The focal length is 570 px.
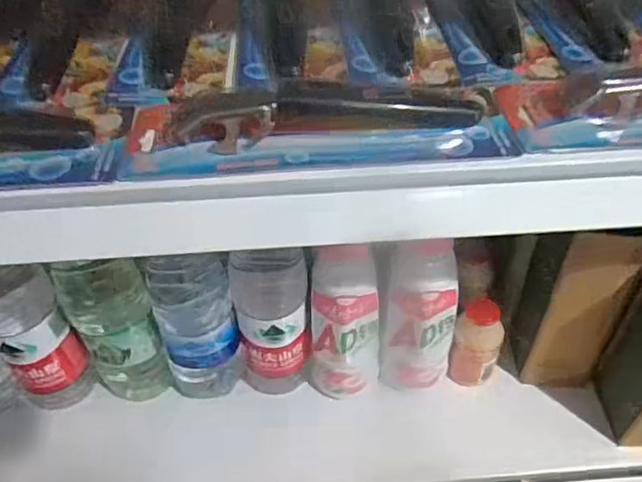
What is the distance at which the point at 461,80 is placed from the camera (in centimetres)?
35.8

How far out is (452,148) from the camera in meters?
0.312

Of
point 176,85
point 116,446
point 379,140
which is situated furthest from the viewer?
point 116,446

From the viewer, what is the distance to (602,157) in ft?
1.077

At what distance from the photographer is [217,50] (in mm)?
390

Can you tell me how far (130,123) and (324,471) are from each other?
0.414m

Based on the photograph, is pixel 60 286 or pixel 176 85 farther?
pixel 60 286

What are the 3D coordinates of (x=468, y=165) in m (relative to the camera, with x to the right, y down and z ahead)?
(0.081, -0.041, 0.309)

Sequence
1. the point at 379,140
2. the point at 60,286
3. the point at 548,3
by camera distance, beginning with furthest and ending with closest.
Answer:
the point at 60,286 → the point at 548,3 → the point at 379,140

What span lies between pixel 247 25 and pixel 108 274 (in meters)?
0.220

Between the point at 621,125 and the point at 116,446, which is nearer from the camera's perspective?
the point at 621,125

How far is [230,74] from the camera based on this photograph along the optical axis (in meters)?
0.369

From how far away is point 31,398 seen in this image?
1.756ft

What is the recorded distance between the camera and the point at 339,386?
516 mm

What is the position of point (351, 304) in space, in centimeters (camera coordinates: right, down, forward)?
(2.4, 5.0, 44.5)

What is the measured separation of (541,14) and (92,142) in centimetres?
32.0

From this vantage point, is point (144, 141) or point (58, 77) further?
point (58, 77)

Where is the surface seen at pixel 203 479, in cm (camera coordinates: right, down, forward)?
(-11.8, 24.0, 57.7)

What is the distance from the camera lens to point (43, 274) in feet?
1.468

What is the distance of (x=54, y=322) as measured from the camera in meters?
0.468

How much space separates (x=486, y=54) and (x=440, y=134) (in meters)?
0.101

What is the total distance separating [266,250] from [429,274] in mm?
128

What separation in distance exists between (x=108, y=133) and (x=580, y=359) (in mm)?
419
